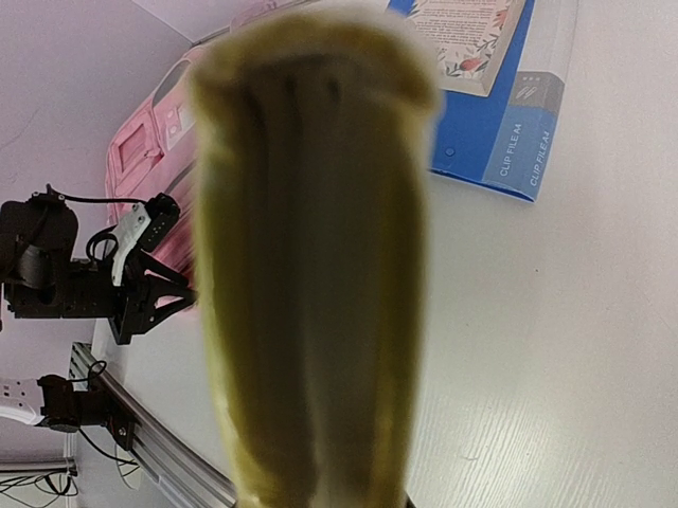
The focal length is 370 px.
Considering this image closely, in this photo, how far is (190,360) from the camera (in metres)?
0.458

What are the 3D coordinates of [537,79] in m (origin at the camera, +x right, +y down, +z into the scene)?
(0.192, -0.163, 0.276)

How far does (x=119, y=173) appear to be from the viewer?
0.542 meters

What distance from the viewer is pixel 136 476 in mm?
470

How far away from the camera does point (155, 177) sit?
0.466 m

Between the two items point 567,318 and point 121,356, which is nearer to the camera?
point 567,318

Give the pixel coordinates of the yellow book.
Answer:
(318, 265)

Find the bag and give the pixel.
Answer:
(159, 116)

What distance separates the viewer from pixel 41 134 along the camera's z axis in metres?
0.524

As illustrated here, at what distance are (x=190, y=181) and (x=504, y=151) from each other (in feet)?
1.110

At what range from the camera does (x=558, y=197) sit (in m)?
0.262

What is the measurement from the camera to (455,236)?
30.6 cm

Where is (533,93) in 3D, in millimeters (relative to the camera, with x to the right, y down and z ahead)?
(185, -147, 277)

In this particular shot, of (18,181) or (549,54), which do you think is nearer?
(549,54)

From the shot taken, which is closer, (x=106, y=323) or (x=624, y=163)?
(x=624, y=163)

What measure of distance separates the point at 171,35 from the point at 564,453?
1.009 m

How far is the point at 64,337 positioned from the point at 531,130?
0.881 m

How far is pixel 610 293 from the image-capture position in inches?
8.84

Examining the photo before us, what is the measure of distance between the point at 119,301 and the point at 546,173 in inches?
15.97
